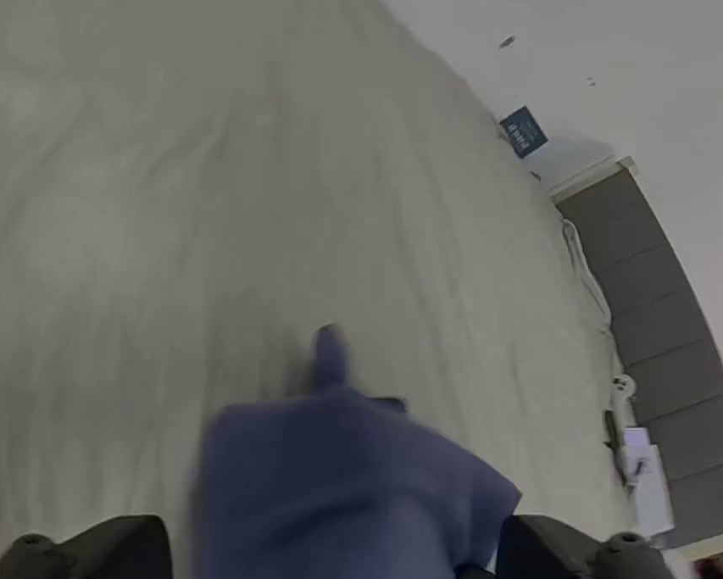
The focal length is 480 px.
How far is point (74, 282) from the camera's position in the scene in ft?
0.479

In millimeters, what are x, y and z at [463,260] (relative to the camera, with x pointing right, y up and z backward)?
(106, 30, -496)

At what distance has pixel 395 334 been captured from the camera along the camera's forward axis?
31.5cm

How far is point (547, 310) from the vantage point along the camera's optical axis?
2.469 feet

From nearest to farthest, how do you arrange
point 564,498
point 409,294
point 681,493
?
point 409,294 → point 564,498 → point 681,493

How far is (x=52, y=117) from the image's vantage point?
16.1cm

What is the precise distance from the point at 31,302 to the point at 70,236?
0.031 metres

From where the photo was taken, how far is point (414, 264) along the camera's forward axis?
0.388 m

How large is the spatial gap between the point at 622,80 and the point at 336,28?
45.31 inches

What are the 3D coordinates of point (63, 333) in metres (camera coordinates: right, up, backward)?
(-0.096, -0.014, -0.135)

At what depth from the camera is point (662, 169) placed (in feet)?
5.057

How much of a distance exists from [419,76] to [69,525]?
797 mm

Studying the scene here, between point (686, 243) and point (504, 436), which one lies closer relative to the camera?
point (504, 436)

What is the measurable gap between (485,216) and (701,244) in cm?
189.8

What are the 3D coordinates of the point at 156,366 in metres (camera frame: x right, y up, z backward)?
(-0.074, -0.028, -0.161)

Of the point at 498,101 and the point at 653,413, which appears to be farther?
the point at 498,101

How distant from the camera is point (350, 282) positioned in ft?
0.966

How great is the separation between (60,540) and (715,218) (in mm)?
2384

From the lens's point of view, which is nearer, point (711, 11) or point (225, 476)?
point (225, 476)

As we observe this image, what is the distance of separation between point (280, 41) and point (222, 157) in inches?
7.25

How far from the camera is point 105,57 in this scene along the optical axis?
0.648ft

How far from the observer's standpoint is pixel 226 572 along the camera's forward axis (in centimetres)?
14.8

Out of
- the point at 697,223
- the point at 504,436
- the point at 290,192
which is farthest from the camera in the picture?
the point at 697,223
